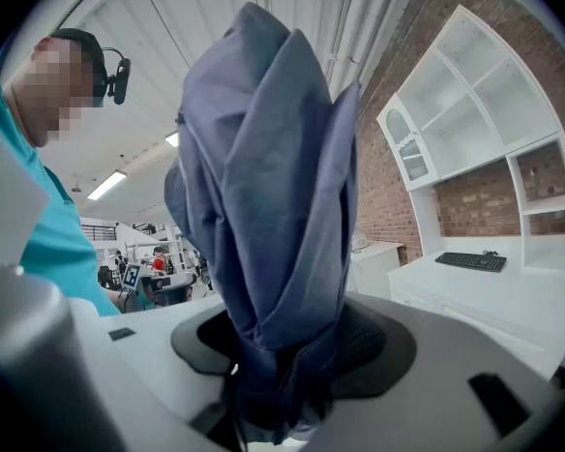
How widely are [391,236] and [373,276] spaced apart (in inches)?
24.13

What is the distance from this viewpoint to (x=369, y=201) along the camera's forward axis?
1928 mm

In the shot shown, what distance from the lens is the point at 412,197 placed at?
0.829 meters

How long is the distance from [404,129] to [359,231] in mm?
1375

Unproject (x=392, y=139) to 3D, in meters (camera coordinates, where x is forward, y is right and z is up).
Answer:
(0.827, 0.816, 0.645)

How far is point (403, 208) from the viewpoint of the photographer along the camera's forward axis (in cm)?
125.8

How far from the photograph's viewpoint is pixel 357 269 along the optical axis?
1.533 meters

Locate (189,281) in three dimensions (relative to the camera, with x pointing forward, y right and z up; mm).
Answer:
(303, -220, -130)

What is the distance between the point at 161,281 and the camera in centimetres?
27.4

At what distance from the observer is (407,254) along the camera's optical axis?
1327 millimetres

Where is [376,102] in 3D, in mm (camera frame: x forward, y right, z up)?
(1088, 993, 1327)

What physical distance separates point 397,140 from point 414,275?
931mm

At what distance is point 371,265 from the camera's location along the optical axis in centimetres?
137.6

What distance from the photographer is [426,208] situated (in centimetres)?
81.9

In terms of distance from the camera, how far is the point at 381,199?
1611 mm
